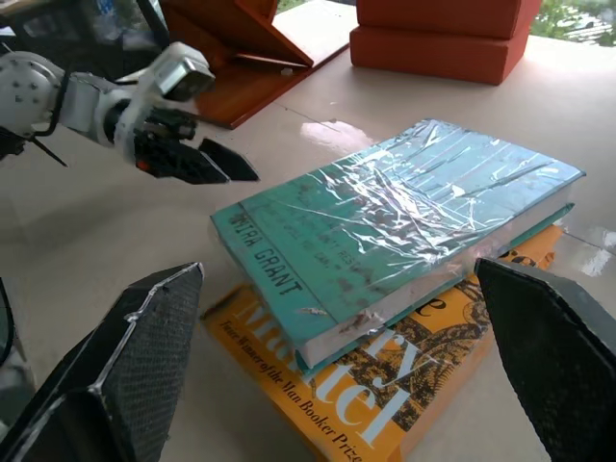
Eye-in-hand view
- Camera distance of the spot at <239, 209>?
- 0.287 m or so.
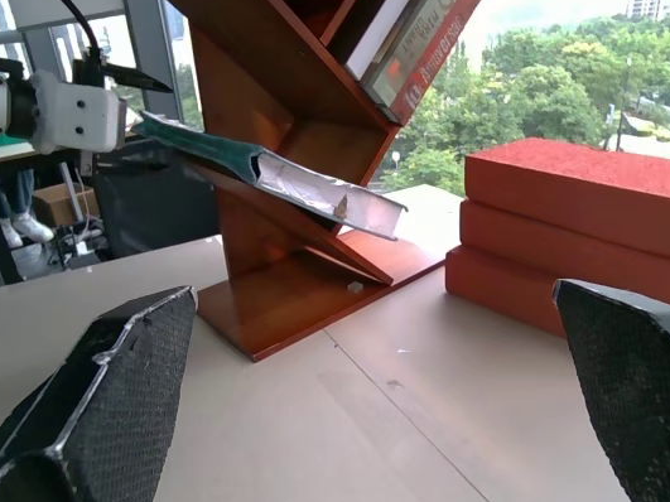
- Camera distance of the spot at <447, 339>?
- 0.482 m or so.
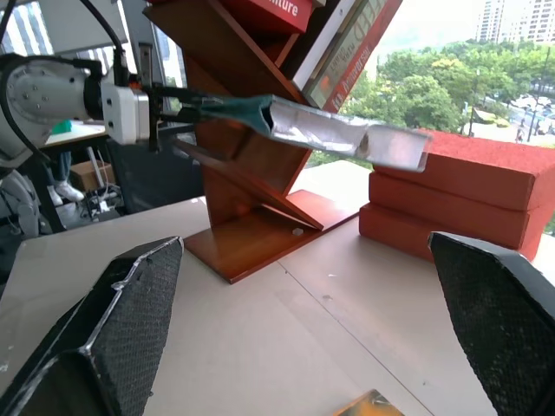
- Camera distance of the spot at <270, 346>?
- 0.373 m or so.
